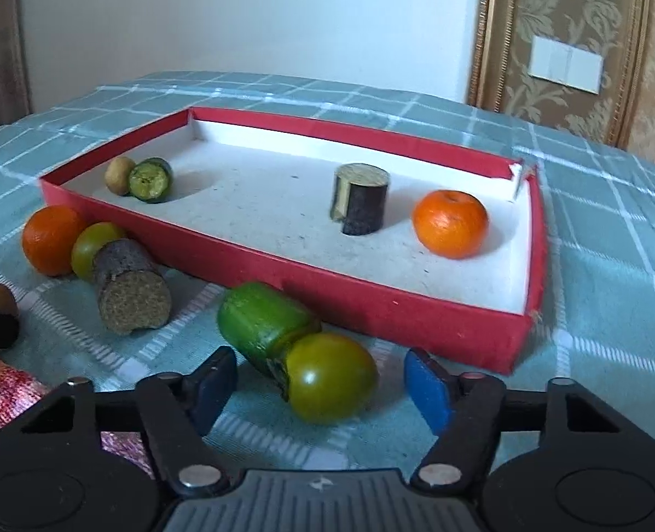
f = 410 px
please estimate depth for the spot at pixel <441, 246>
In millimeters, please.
That's 227 mm.
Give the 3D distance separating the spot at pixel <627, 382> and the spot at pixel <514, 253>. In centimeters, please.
I get 10.9 cm.
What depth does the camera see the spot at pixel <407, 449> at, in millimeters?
138 mm from the camera.
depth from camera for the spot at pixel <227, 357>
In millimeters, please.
The spot at pixel <227, 357> sits about 125 mm away.
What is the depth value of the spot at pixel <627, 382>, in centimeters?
Somewhere near 16.0 cm.
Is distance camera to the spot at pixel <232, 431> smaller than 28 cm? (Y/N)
Y.
